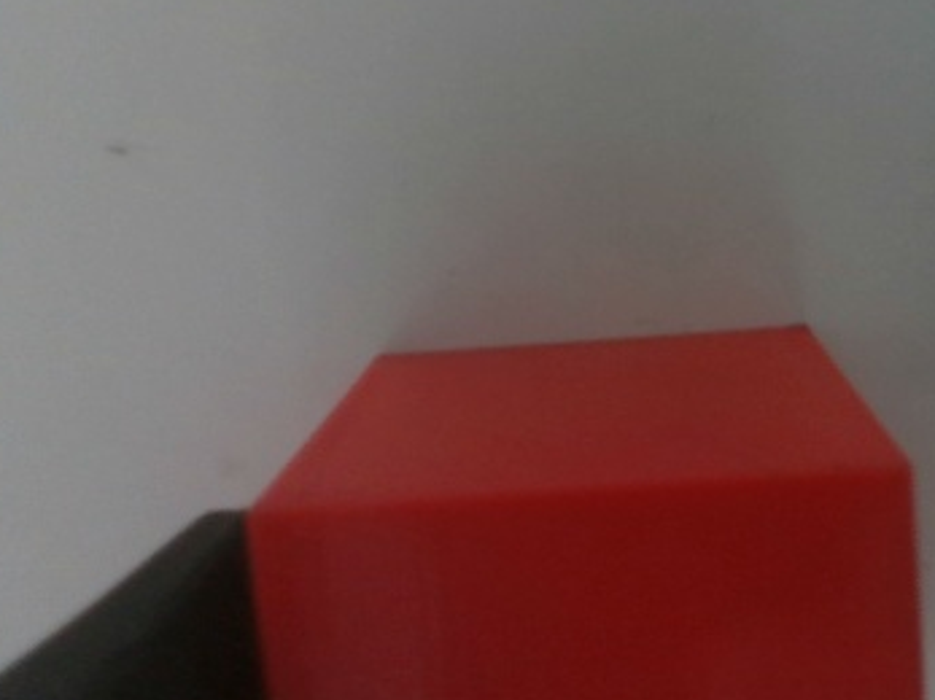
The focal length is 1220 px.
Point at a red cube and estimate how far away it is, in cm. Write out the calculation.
Location: (586, 566)
Endpoints: (251, 546), (912, 546)
Span in pixels = 912 - 251 = 661 px
True span: about 5.5 cm
Depth = focal length * true span / span in pixels = 1220 * 5.5 / 661 = 10.2 cm
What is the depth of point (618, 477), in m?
0.100
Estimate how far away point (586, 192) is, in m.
0.137
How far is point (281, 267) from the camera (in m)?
0.138
